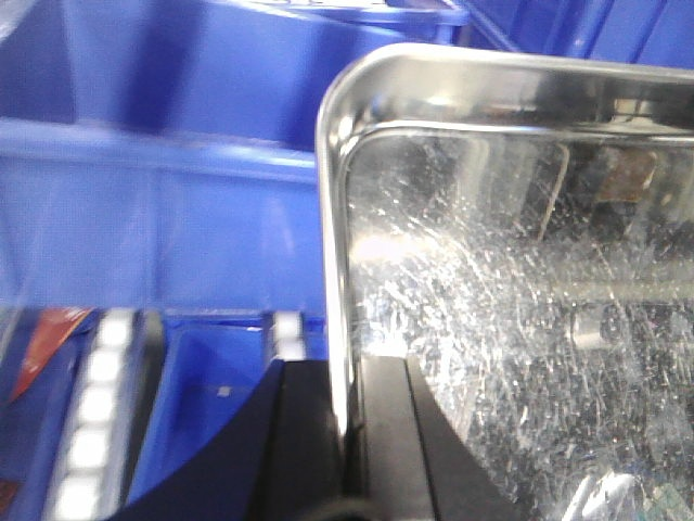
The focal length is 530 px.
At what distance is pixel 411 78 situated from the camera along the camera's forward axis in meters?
0.201

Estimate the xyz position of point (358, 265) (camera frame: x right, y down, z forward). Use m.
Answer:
(0.008, 0.010, 0.177)

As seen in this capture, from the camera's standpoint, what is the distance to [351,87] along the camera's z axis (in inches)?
7.70

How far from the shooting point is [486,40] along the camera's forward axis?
664 millimetres

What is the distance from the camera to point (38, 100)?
0.562 m

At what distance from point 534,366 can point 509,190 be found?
2.71 inches

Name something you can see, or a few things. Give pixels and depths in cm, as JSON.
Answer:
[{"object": "scratched silver tray", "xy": [521, 305], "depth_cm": 18.5}]

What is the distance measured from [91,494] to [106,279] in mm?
160

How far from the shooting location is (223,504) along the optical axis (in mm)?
69

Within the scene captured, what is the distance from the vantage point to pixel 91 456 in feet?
1.333

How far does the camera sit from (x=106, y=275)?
1.437ft

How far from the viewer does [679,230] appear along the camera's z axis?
0.226m

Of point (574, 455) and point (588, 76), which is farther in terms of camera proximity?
point (588, 76)

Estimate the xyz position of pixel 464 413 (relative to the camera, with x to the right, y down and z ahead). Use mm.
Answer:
(39, 53, 161)

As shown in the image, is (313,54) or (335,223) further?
(313,54)

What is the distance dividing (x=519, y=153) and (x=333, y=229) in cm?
10.5

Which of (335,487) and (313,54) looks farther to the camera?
(313,54)
